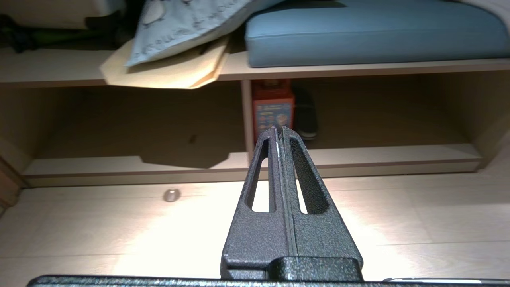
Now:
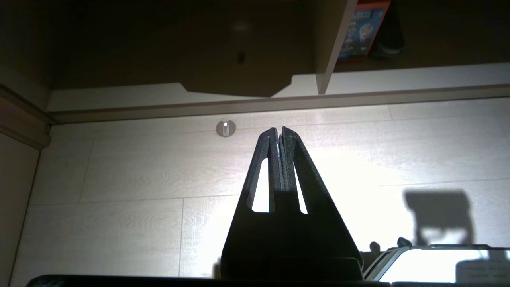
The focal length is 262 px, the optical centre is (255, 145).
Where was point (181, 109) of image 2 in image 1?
[135, 177]
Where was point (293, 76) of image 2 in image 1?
[230, 153]
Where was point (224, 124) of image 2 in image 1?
[171, 191]
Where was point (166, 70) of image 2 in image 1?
[130, 147]
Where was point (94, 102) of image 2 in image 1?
[64, 168]
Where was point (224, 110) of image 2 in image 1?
[172, 180]
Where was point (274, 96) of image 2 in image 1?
[213, 168]
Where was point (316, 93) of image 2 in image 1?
[247, 166]
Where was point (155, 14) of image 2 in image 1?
[135, 108]
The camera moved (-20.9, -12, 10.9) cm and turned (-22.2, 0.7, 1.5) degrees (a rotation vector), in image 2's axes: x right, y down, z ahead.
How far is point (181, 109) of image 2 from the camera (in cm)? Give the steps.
In image 1: (135, 177)
Lens distortion: small
Without the rotation = (135, 177) rotated by (22.2, -0.7, -1.5) degrees = (127, 77)
Parallax in x = 127 - 181 = -54 px
Pixels from centre = 127 - 255 = -128 px
Depth = (focal length * move right - pixels from centre * move ahead) / parallax = (262 * (-20.9) - (-128) * 10.9) / (-54) = (-5475.8 - (-1395.2)) / (-54) = -4080.6 / (-54) = 75.6 cm
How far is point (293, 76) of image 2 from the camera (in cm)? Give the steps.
In image 1: (230, 153)
Lens distortion: small
Without the rotation = (230, 153) rotated by (22.2, -0.7, -1.5) degrees = (224, 48)
Parallax in x = 224 - 293 = -69 px
Pixels from centre = 224 - 255 = -31 px
Depth = (focal length * move right - pixels from centre * move ahead) / parallax = (262 * (-20.9) - (-31) * 10.9) / (-69) = (-5475.8 - (-337.9)) / (-69) = -5137.9 / (-69) = 74.5 cm
